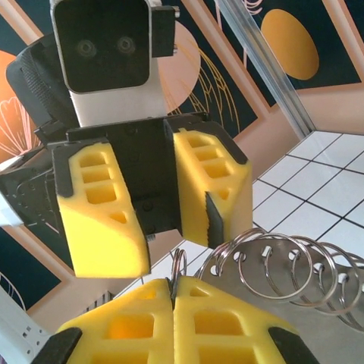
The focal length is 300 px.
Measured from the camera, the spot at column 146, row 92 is 16.2 centimeters away.
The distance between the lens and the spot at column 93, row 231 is 10.0 centimeters.
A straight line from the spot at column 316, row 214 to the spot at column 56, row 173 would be 54.0 centimeters long.
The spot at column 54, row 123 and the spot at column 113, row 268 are 16.1 centimeters apart.
